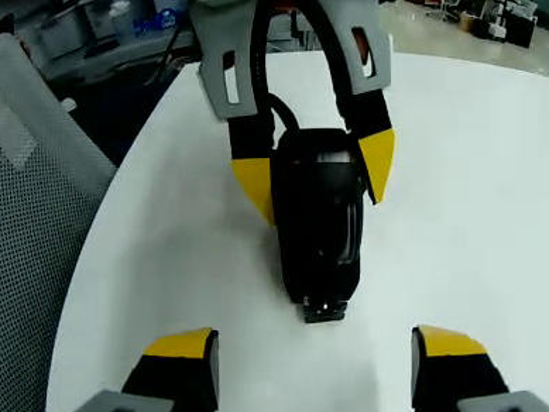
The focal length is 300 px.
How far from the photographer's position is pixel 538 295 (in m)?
0.151

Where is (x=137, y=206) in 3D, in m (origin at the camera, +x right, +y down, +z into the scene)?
(-0.125, 0.002, 0.252)

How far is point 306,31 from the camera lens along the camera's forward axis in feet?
2.796

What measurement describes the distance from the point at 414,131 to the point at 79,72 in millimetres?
1258

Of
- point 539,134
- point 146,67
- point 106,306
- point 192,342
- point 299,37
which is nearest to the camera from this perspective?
point 192,342

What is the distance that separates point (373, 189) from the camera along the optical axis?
0.163 metres

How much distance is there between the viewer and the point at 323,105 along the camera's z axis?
343mm

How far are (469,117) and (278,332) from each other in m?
0.344

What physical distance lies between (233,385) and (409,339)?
108 millimetres

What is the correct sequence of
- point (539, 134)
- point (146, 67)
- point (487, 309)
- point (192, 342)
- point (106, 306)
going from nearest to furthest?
point (192, 342) → point (487, 309) → point (106, 306) → point (539, 134) → point (146, 67)

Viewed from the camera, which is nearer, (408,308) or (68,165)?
(408,308)

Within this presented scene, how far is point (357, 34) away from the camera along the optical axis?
0.125 meters

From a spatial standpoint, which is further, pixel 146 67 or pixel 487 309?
pixel 146 67

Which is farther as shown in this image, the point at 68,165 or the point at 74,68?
the point at 74,68

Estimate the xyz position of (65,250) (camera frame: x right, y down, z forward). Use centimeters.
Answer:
(-20.5, 4.5, 23.7)

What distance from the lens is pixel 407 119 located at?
0.313 metres

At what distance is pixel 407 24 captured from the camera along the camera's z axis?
317.7cm

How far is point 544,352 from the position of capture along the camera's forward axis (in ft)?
0.402

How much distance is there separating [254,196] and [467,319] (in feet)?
0.518

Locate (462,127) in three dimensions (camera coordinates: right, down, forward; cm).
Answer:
(22.3, -9.4, 29.8)

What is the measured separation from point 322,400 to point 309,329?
0.045 metres

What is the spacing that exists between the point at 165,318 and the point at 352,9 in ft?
0.690

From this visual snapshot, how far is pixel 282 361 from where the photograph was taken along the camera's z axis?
0.516ft
